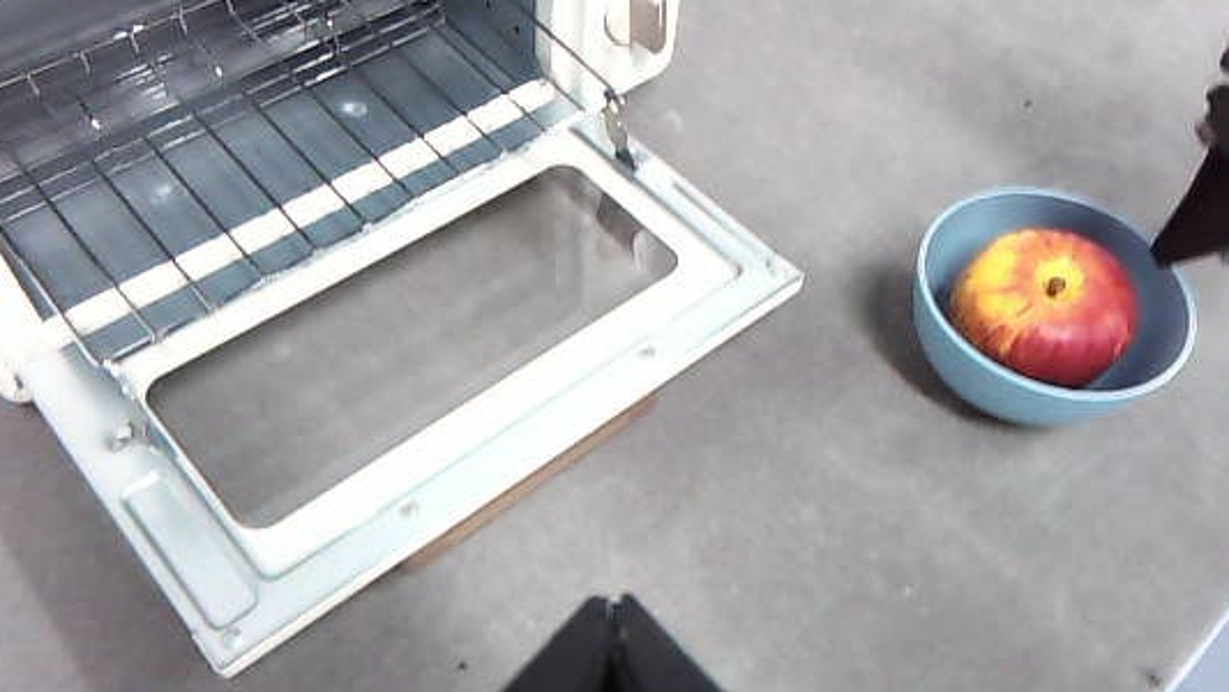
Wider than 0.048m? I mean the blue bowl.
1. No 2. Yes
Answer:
2. Yes
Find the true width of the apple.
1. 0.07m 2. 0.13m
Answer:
1. 0.07m
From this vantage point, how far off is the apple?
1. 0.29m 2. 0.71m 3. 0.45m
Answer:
3. 0.45m
